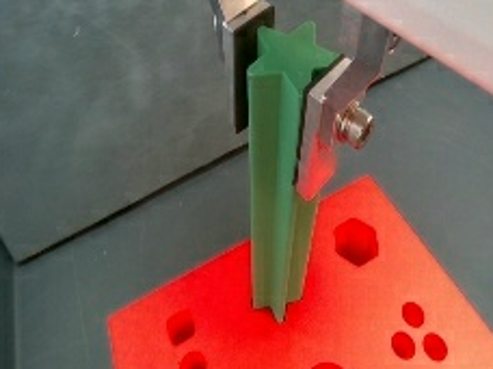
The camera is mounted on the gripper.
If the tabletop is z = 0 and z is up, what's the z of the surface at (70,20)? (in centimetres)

12.0

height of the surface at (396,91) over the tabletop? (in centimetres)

0.0

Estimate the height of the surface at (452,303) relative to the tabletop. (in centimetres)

5.0

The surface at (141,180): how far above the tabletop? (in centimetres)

1.7

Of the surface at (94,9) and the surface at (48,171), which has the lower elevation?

surface at (48,171)

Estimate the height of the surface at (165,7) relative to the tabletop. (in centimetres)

10.9

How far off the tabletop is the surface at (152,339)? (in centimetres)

5.0

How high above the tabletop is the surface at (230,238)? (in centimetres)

0.0

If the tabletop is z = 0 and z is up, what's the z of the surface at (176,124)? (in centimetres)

4.0

